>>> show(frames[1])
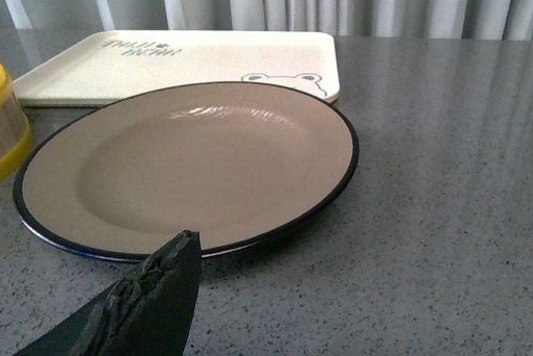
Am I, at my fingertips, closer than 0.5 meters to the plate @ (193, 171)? yes
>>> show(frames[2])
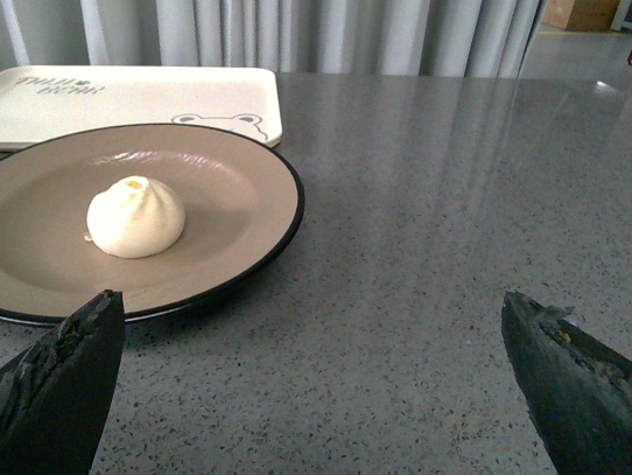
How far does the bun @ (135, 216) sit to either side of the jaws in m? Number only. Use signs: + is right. -0.083
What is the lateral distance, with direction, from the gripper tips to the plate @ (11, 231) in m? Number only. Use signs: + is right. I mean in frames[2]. -0.167
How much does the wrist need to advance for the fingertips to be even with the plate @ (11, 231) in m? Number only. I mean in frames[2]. 0.163
